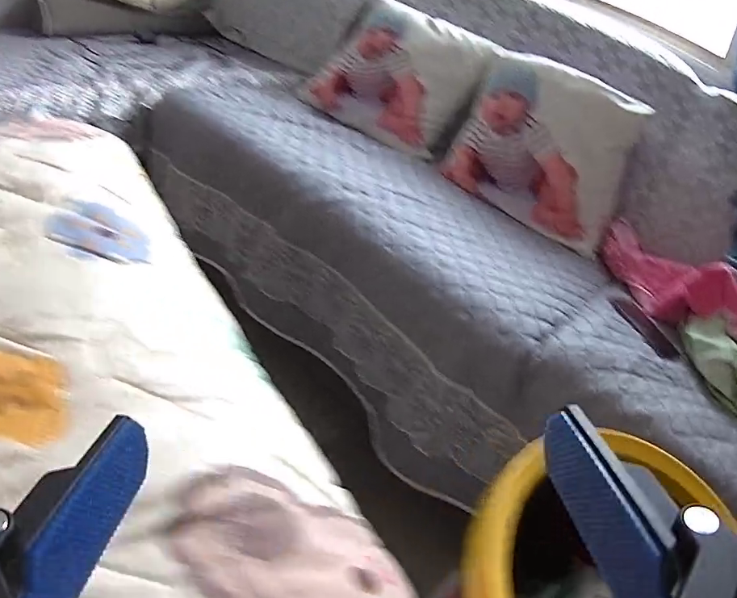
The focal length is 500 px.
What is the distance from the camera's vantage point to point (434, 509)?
0.79 meters

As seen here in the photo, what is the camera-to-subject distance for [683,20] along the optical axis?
3.955 feet

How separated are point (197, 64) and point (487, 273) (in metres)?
1.06

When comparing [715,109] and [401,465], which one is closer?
[401,465]

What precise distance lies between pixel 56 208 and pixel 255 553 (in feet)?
0.94

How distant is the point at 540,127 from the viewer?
3.127 feet

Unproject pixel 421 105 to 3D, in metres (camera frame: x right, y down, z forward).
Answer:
(0.127, -0.447, 1.087)

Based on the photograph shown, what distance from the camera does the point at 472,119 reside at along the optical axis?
1063mm

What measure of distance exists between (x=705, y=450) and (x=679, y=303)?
339 mm

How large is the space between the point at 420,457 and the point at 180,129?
2.661 feet

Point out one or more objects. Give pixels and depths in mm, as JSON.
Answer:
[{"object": "bin", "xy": [487, 586], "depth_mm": 224}, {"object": "grey sofa", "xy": [426, 247], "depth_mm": 719}, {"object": "floral quilt", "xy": [23, 295], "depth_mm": 241}]

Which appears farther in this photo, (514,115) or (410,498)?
(514,115)

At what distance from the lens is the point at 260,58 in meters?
1.53

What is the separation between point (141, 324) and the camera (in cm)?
26.2

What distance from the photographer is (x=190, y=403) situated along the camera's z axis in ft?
0.77

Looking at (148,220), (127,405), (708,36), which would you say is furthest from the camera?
(708,36)

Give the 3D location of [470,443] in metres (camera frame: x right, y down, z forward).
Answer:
(0.140, 0.197, 0.650)

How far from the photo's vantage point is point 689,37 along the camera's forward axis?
47.89 inches
